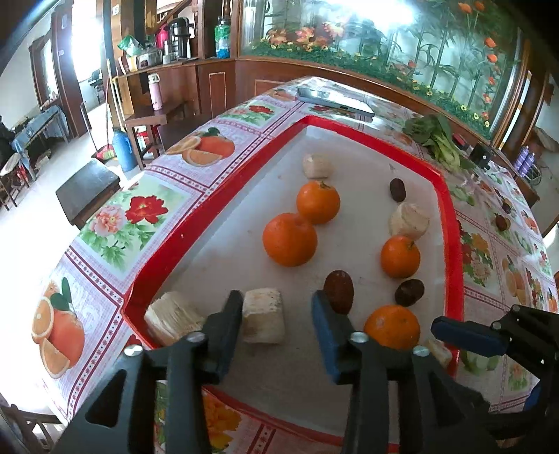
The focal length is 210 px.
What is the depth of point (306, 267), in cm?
14.9
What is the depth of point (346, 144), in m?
0.251
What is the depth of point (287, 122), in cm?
28.6
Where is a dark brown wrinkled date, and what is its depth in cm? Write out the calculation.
Location: (339, 292)
Opposite edges: (322, 288), (354, 295)
Span in the image = sqrt((354 - 322)**2 + (295 - 288)**2) = 33 px
True span ~ 2.0 cm
Distance = focal length * true span / span in the image = 210 * 2.0 / 33 = 12.7 cm
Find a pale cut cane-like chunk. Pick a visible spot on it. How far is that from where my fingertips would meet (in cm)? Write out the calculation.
Where the fingertips would meet: at (276, 296), depth ~ 13.1 cm
Pale cut cane-like chunk: at (263, 315), depth ~ 10.2 cm
Ahead = object depth - fingertip depth = 10.2 - 13.1 = -2.9 cm
Right of the fingertips ~ -0.6 cm
Down from the fingertips ~ 0.3 cm
Straight-line distance = sqrt(ahead**2 + right**2 + down**2) = sqrt((-2.9)**2 + (-0.6)**2 + 0.3**2) = 3.0 cm
